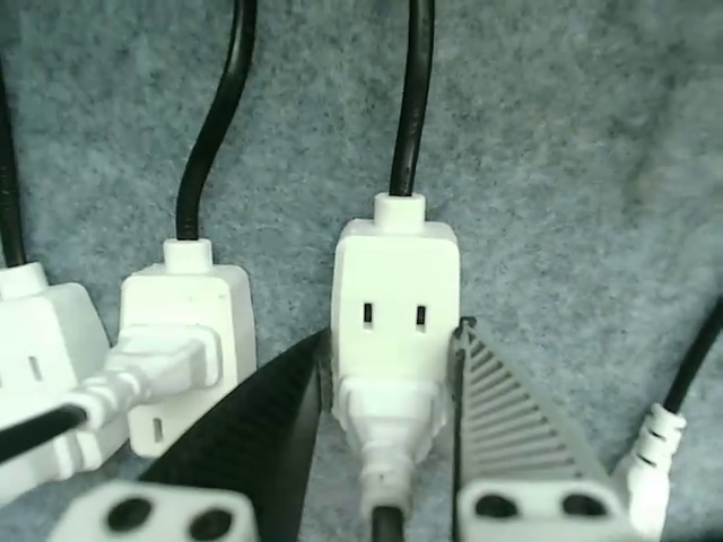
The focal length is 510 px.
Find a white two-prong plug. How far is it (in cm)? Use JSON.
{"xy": [395, 296], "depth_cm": 11.3}
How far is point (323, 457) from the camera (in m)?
0.150
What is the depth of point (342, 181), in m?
0.129
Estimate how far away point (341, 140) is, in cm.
12.6
